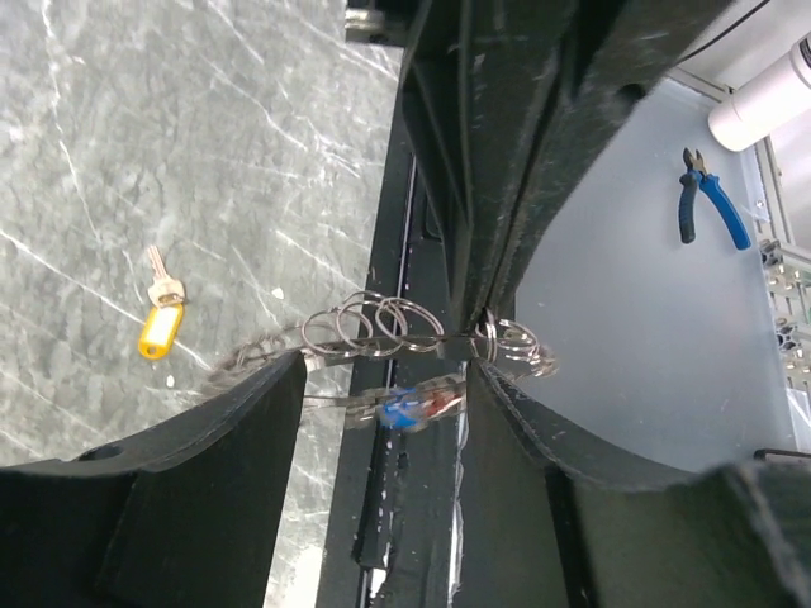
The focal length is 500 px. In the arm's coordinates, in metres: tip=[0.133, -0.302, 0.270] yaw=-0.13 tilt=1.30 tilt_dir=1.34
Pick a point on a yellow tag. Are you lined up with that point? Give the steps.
Yellow tag: pixel (165, 319)
Spot straight below the gripper: (282, 456)
Offset right in the picture ≈ -0.099 m
Offset up in the picture ≈ 0.093 m
Picture right, in the arm's axes = (cos(yaw), sin(yaw)) = (cos(-0.13), sin(-0.13)) = (0.992, -0.130)
Picture up, in the arm's axes = (-sin(yaw), cos(yaw)) = (0.130, 0.992)
Move = offset right × picture right + offset up × picture up = -0.099 × (0.992, -0.130) + 0.093 × (0.130, 0.992) = (-0.086, 0.105) m
Goal = tip + move = (0.133, -0.302) + (-0.086, 0.105) = (0.047, -0.197) m
Distance to move = √((-0.086)² + 0.105²) = 0.136 m
Lined up (within 0.02 m)? 0.136 ≥ 0.02, so no
